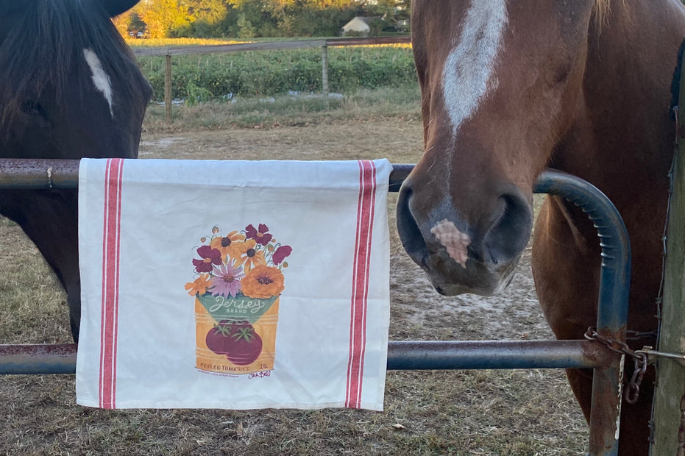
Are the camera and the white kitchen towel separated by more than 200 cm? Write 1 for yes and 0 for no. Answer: 0
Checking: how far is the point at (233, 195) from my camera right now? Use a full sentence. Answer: In this image, the depth of the point at (233, 195) is roughly 110.2 cm.
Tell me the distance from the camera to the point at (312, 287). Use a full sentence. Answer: Relative to the camera, the point at (312, 287) sits at a depth of 111.7 cm.
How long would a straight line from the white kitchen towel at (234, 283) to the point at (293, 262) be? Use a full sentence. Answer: The actual distance between the white kitchen towel at (234, 283) and the point at (293, 262) is close to 9.7 cm.
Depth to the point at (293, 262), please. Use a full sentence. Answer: In camera coordinates, the point at (293, 262) has a depth of 111.7 cm.
